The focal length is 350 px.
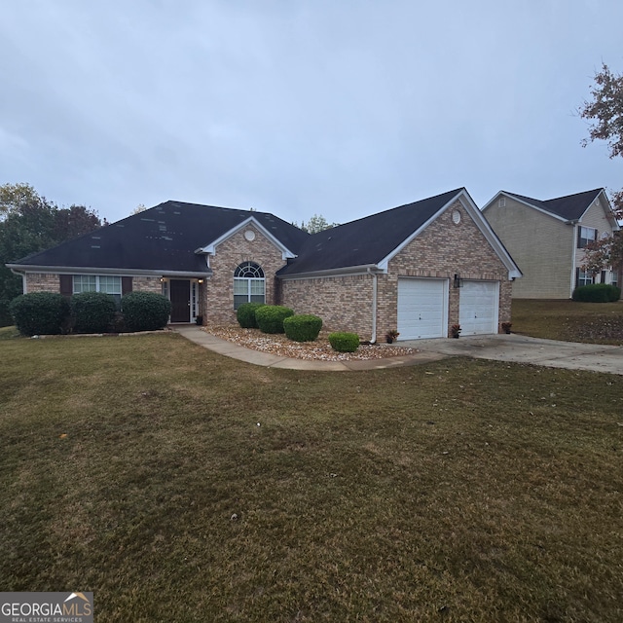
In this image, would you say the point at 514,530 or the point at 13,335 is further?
the point at 13,335

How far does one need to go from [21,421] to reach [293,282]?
12.7 m

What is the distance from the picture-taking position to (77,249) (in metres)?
15.1

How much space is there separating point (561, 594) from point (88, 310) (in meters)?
15.3

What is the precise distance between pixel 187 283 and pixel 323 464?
1543cm

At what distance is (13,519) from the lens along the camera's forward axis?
2725mm

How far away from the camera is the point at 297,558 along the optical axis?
2.31 m

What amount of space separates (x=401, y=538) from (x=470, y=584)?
505 mm

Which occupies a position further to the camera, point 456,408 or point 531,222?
point 531,222

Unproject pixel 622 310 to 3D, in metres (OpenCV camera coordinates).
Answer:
(16.94, -0.08, 18.92)

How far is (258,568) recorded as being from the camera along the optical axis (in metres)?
2.22

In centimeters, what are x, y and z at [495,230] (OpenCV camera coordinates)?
(1479, -652, 2786)

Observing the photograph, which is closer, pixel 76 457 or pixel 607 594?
pixel 607 594

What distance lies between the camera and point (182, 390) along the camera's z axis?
6230 mm

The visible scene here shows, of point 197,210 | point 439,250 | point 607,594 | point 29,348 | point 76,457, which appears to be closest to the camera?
point 607,594

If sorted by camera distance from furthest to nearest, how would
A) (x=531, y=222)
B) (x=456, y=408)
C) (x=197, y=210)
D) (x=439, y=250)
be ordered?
(x=531, y=222), (x=197, y=210), (x=439, y=250), (x=456, y=408)

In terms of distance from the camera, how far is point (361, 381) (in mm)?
7074

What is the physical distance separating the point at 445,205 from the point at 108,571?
13940 millimetres

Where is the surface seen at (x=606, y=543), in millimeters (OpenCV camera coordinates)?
(2076, 1632, 2441)

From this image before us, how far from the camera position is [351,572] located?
219 centimetres

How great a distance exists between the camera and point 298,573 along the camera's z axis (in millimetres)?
2184

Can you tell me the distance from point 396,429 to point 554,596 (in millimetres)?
2522

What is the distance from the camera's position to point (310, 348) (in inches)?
423
